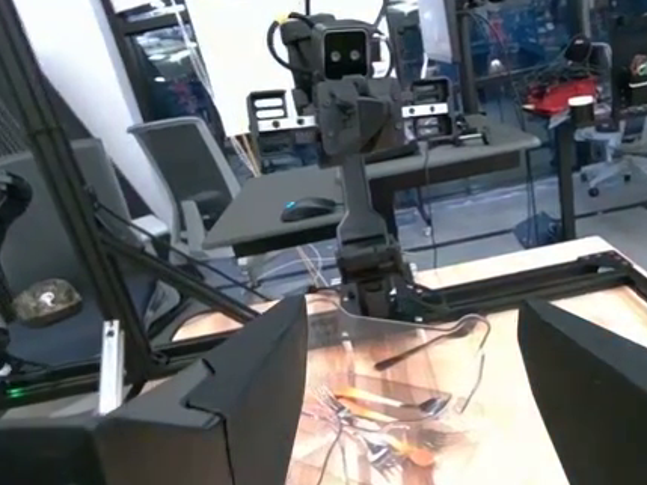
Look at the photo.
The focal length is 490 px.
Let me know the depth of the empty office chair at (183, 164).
87.7 inches from the camera.

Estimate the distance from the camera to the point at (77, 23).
Roughly 125.5 inches.

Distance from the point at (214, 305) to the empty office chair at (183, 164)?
Just about 64.5 inches.

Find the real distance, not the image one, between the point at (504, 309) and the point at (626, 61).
Somewhere around 70.5 inches.

